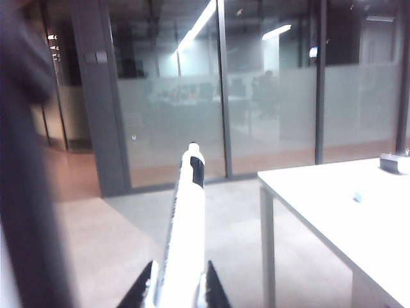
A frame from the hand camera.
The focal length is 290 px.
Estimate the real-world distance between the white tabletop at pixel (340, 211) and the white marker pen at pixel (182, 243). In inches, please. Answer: approx. 30.0 inches
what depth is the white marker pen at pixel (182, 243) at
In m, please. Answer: approx. 0.105 metres
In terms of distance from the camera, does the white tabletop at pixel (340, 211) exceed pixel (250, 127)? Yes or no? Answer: no
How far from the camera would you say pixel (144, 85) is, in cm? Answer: approx. 298.9 centimetres
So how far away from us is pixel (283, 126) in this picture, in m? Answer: approx. 3.362 metres
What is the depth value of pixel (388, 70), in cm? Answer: approx. 332.3 centimetres
